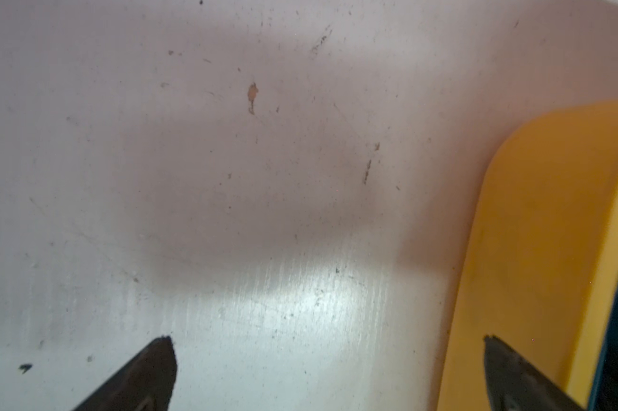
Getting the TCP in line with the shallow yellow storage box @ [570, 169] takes 7.6 centimeters to the right and 4.6 centimeters up.
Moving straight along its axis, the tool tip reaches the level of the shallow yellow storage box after 2.6 centimeters.
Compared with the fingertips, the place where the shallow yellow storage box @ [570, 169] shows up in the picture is higher.
